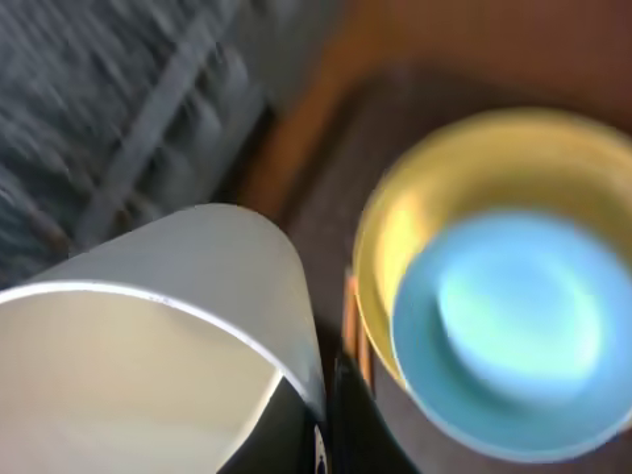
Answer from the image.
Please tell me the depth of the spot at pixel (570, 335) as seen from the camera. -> 23.9 cm from the camera.
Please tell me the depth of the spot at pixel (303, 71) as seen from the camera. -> 34.8 cm from the camera.
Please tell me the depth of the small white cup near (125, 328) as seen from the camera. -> 12.4 cm from the camera.
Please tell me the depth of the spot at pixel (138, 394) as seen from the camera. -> 12.3 cm from the camera.
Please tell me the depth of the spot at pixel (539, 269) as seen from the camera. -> 25.2 cm from the camera.
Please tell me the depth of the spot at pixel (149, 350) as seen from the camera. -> 12.7 cm from the camera.
